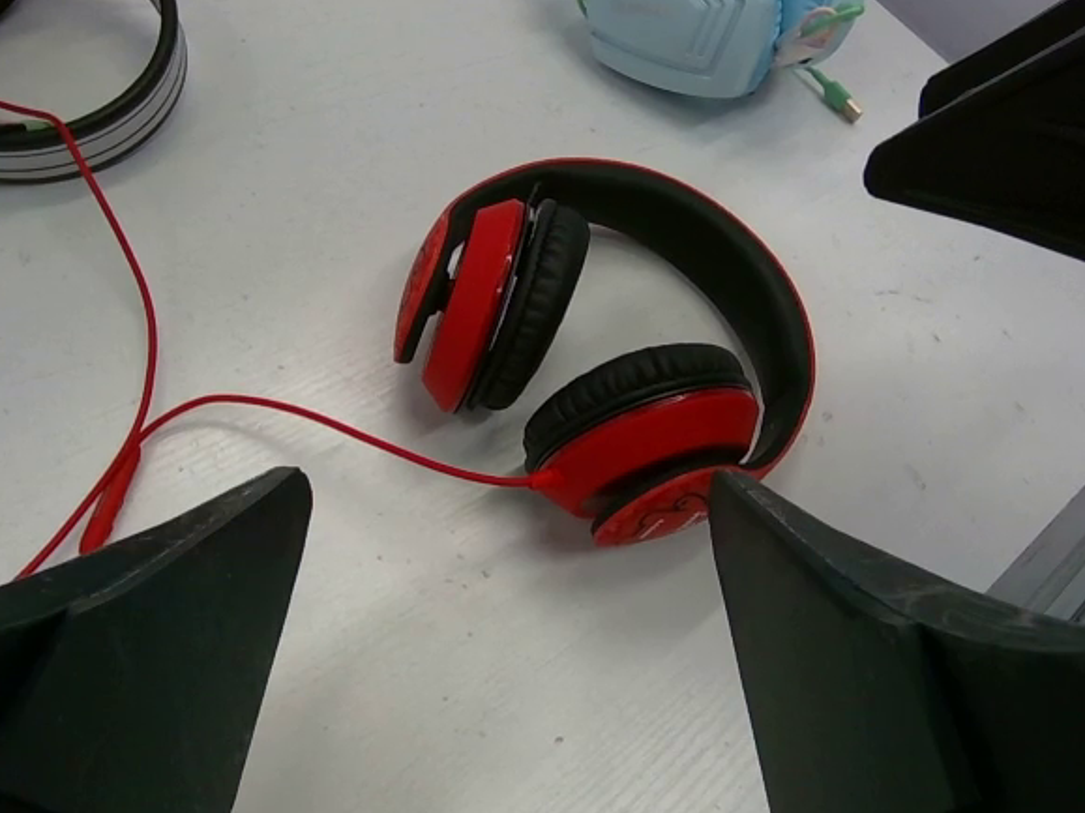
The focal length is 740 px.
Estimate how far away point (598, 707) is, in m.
0.272
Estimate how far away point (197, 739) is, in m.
0.103
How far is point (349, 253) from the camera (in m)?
0.342
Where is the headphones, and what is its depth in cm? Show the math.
Pixel: (688, 21)
Edge pixels: (589, 22), (851, 22)
Apparent size = 851 - 589 = 262 px
Physical size ≈ 14.2 cm
Depth = focal length × physical size / apparent size = 740 × 14.2 / 262 = 40.1 cm
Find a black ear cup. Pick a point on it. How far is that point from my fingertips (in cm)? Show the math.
Where the fingertips would meet: pixel (504, 487), depth ≈ 14.9 cm
Black ear cup: pixel (551, 257), depth ≈ 25.7 cm
Ahead = object depth - fingertip depth = 25.7 - 14.9 = 10.8 cm
Right of the fingertips ≈ 1.3 cm
Down from the fingertips ≈ -6.8 cm
Distance = √(ahead² + right² + down²) = √(10.8² + 1.3² + (-6.8)²) = 12.8 cm
